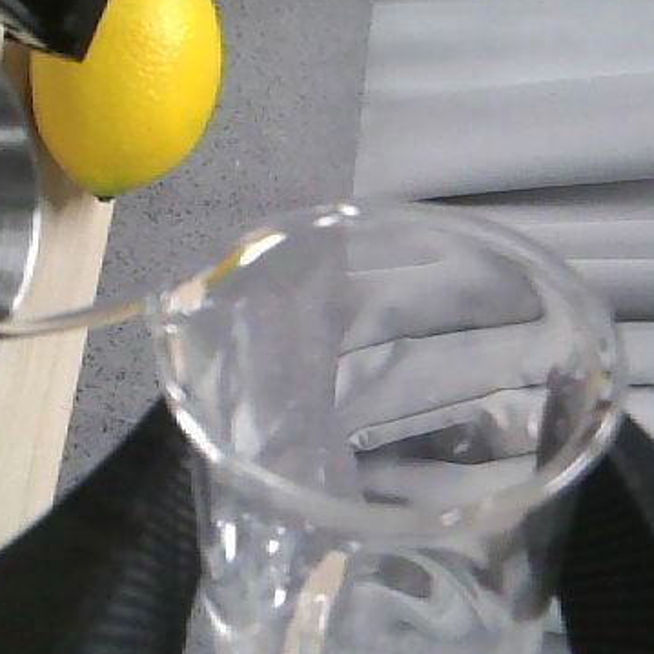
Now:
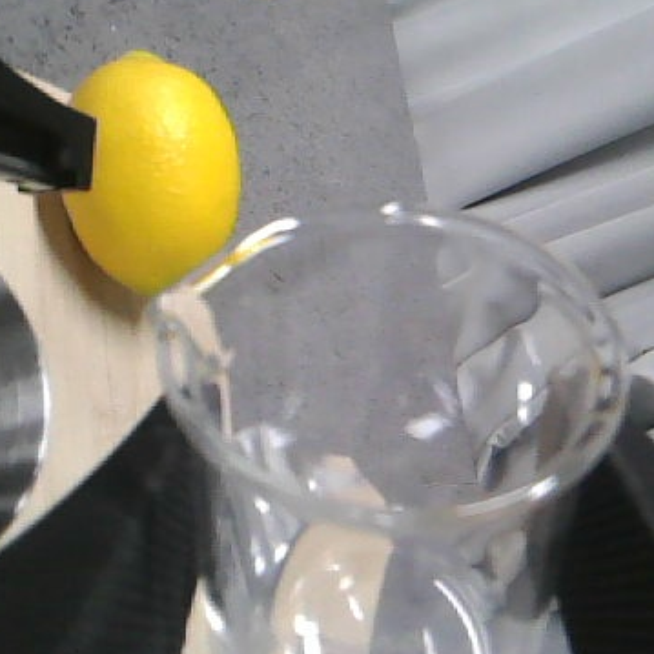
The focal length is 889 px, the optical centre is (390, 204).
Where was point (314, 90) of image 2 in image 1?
[285, 42]
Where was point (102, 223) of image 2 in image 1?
[65, 101]
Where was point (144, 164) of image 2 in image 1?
[131, 59]
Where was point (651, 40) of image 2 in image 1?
[610, 107]
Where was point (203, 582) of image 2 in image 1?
moved
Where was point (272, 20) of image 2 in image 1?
out of view
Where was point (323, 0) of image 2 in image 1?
out of view
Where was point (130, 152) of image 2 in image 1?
[120, 41]
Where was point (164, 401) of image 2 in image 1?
on the gripper
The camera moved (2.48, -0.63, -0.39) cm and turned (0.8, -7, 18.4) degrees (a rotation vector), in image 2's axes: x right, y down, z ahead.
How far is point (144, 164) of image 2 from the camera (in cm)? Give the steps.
In image 1: (131, 59)
Lens distortion: small
Corrected for the turn = (131, 59) rotated by (-0.8, 7, -18.4) degrees = (215, 145)
Parallax in x = 215 - 144 = 71 px
Pixels from centre = 215 - 390 = -175 px
Depth = (focal length · move right - pixels from centre · move ahead) / parallax = (889 · 2.48 - (-175) · (-0.39)) / 71 = (2204.72 - 68.25) / 71 = 2136.47 / 71 = 30.1 cm
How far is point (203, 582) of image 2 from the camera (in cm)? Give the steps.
In image 1: it moved, so can't triangulate
Depth ≈ 10.5 cm
